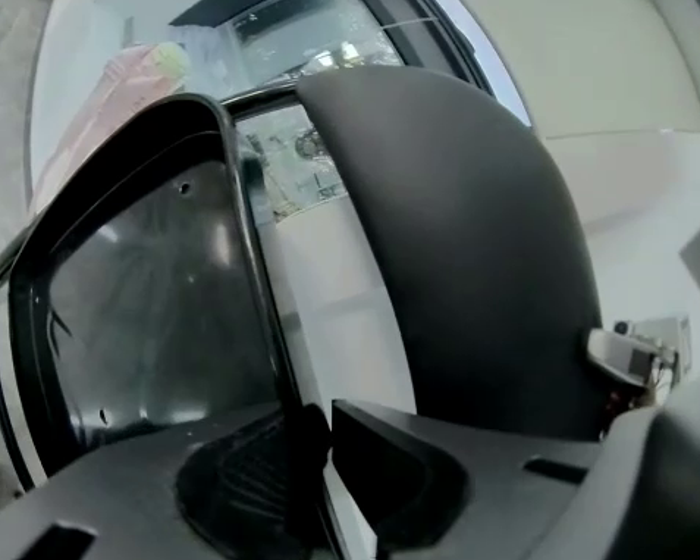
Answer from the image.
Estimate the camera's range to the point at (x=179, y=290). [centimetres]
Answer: It's roughly 12.6 centimetres from the lens.
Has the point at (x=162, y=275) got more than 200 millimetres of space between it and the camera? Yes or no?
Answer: No
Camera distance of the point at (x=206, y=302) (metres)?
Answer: Estimated at 0.127 metres.
